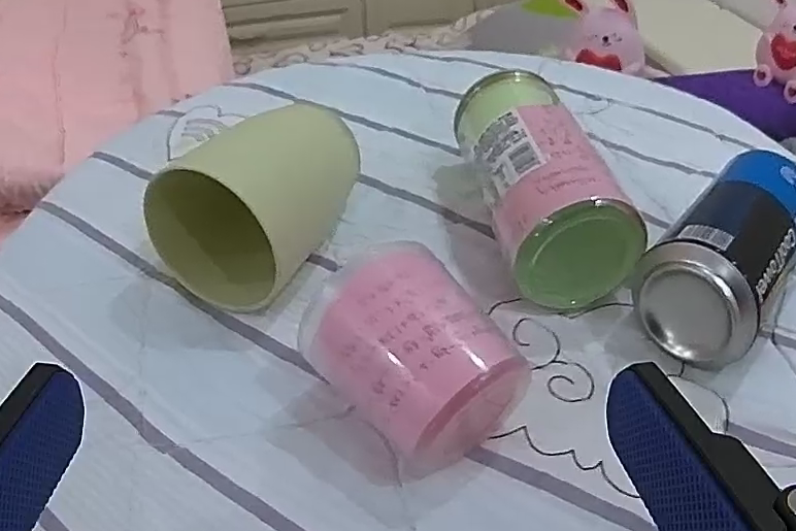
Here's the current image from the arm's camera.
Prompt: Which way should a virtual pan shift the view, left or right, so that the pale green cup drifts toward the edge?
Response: Right.

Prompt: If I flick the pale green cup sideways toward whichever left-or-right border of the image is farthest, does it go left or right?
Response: Right.

